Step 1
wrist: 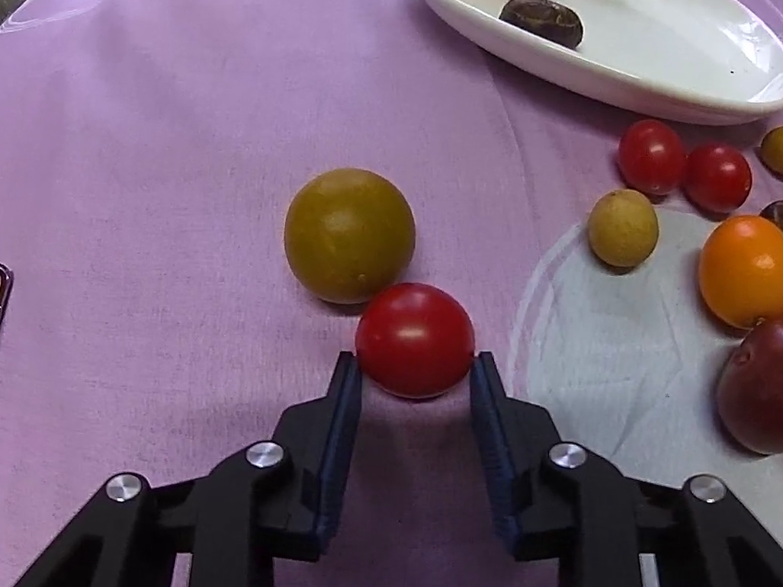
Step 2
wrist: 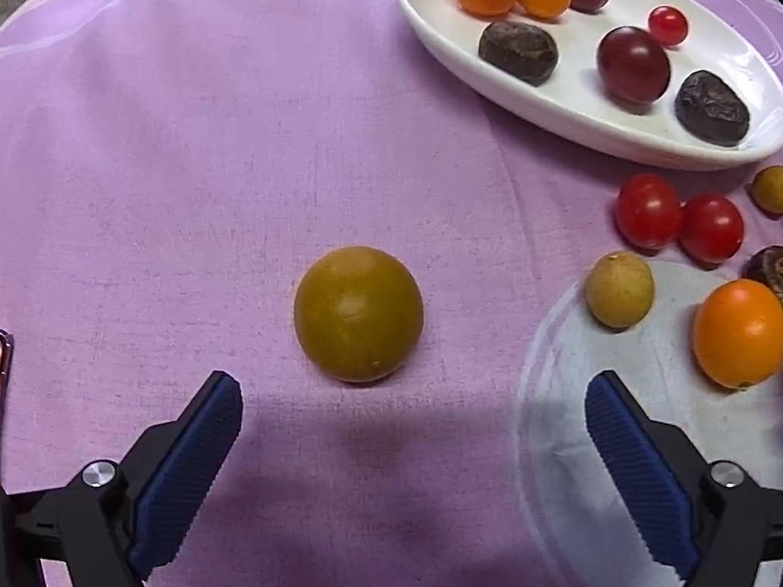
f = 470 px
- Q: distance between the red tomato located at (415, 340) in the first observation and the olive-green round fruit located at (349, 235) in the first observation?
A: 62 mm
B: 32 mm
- B
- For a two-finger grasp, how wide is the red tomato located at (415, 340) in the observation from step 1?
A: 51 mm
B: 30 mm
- B
